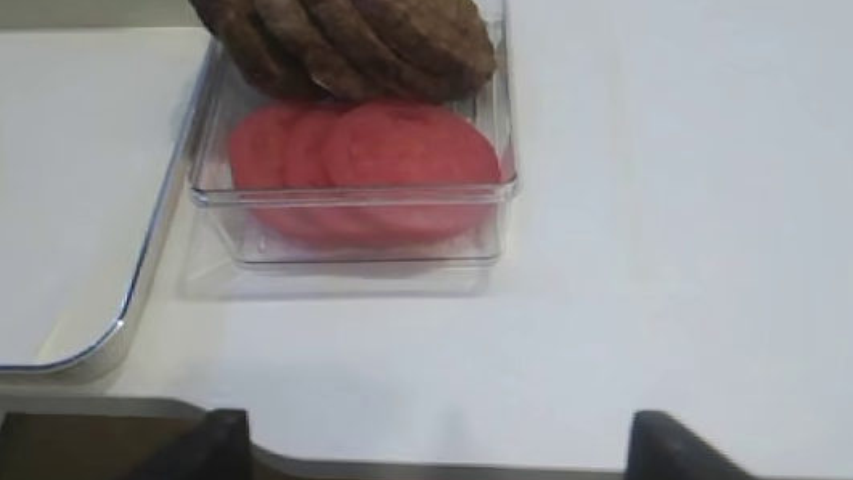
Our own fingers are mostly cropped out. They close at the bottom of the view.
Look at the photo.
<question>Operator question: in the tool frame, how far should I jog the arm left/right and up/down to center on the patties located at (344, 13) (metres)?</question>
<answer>0.041m left and 0.060m up</answer>
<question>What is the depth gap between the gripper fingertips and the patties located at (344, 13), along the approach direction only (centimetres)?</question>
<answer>26.9cm</answer>
